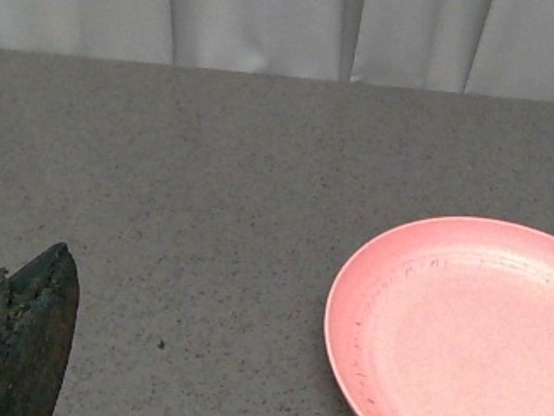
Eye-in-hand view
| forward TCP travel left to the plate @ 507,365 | 22.4 centimeters |
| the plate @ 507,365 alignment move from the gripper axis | 12.7 centimeters to the right / 27.0 centimeters down |
